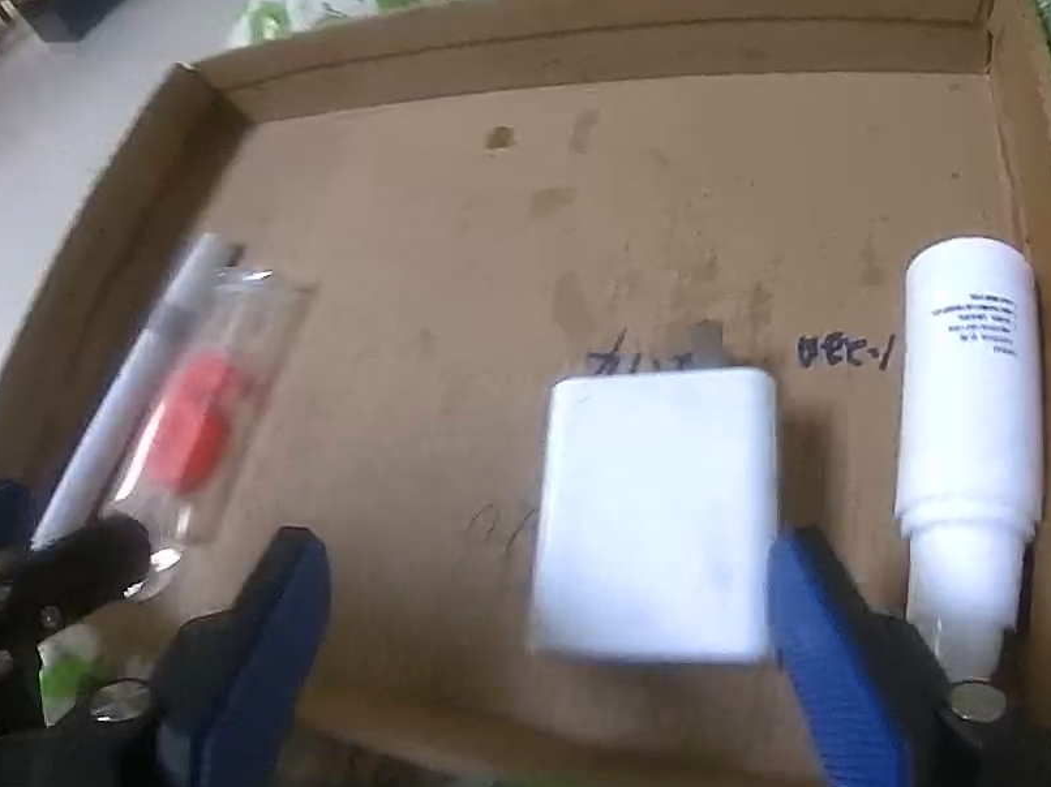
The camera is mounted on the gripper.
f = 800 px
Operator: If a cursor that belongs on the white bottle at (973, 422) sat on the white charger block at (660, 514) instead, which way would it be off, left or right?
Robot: left
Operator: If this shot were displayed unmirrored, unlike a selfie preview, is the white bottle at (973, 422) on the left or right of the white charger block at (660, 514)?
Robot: right
